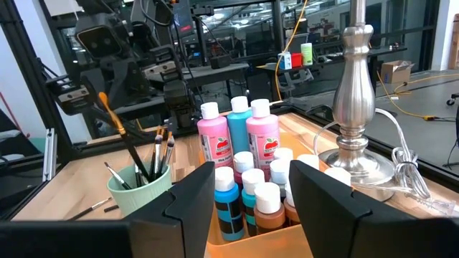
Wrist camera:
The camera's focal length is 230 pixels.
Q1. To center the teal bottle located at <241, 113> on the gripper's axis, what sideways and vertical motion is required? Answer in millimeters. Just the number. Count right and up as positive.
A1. 1, -55

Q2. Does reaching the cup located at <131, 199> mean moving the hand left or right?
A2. left

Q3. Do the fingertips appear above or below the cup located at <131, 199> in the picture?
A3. above

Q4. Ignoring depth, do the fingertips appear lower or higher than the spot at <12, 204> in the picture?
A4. higher

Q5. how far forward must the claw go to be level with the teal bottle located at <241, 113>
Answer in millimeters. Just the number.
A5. 276

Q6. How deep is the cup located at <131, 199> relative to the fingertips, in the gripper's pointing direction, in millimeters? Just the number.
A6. 135

